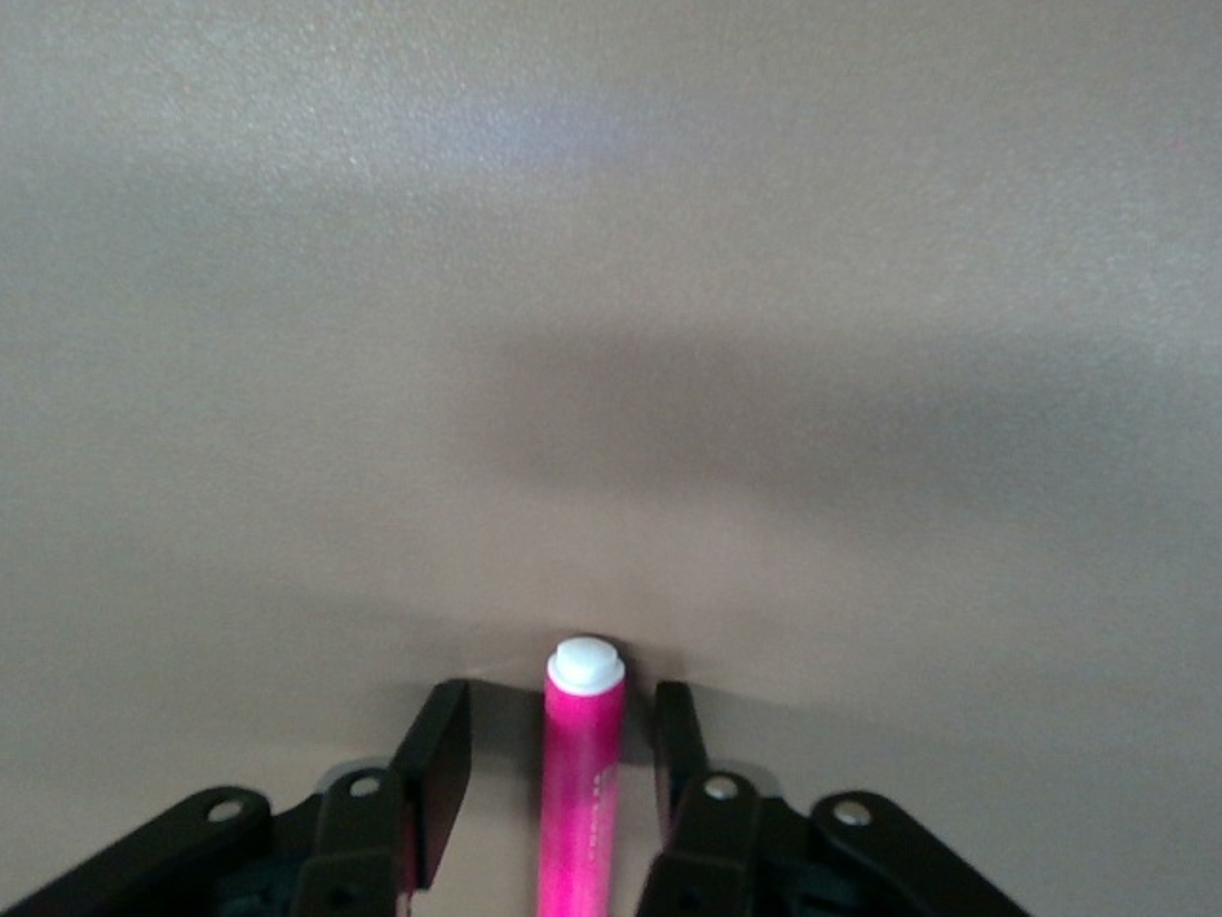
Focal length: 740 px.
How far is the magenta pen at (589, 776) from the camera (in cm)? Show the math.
Physical span ≈ 1.5 cm
Opposite edges: (543, 775), (618, 778)
Span in the image = √((618 - 543)² + (778 - 775)²) = 75 px
Depth = focal length · physical span / span in the image = 740 · 1.5 / 75 = 14.8 cm
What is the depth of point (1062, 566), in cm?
14.0
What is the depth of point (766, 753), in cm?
15.4
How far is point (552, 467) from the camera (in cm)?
14.1
